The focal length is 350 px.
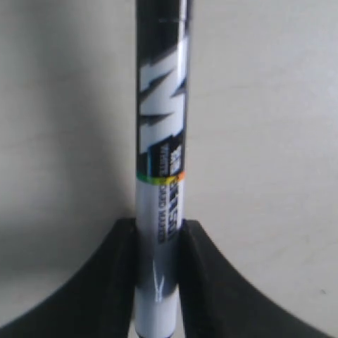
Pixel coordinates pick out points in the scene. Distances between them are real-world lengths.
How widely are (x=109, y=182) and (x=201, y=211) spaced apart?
37 millimetres

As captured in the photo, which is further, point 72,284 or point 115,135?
point 115,135

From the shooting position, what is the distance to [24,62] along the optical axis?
0.100 metres

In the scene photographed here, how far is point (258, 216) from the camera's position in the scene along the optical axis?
14.0cm

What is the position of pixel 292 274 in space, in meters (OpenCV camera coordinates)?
(0.053, 0.045, 0.155)

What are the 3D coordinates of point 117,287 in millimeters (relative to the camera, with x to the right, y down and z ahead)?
(-12, 26, 78)

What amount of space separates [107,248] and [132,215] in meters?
0.032

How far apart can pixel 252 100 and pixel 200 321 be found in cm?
7.9

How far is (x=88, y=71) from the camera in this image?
0.105m

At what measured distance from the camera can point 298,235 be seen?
14.8cm

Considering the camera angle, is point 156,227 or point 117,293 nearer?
point 117,293

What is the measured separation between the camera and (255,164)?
0.131 meters

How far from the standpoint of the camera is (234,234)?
14.0cm

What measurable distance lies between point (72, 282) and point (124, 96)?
59 mm

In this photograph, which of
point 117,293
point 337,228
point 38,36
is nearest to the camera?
point 117,293

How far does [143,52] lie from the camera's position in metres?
0.084

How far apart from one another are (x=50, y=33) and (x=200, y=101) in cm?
5.2

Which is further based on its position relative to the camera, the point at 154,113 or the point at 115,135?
the point at 115,135

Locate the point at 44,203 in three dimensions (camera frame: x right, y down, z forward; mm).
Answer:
(-42, 12, 116)

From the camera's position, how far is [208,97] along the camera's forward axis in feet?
0.387

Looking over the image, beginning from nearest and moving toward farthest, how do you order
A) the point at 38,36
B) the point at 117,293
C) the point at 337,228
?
1. the point at 117,293
2. the point at 38,36
3. the point at 337,228

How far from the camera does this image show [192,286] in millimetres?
85
